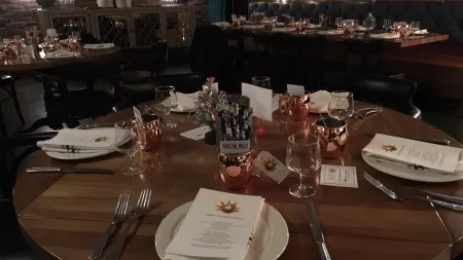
Input: If you stretched a string from the napkin on plate near <81, 141> straight to the white dinner plate near <77, 154>, how long would it be in centimetres? Just the number.
Output: 7
Input: what depth is the silver knife near <69, 171> at
Answer in centimetres. Just the number.
Output: 162
Input: Less than 86 centimeters from the camera: is that where the drinking glass near <303, 160> is? (Y/N)
Output: N
Input: The white dinner plate near <77, 154> — depth in centimetres? Just the number.
Output: 170
Input: Q: distance between the silver knife near <69, 171> and the drinking glass near <303, 160> in centimetres? Just the number.
Output: 58
Input: How far off is the napkin on plate near <81, 141> from whoever took this picture in centimetres? Just the number.
Output: 176
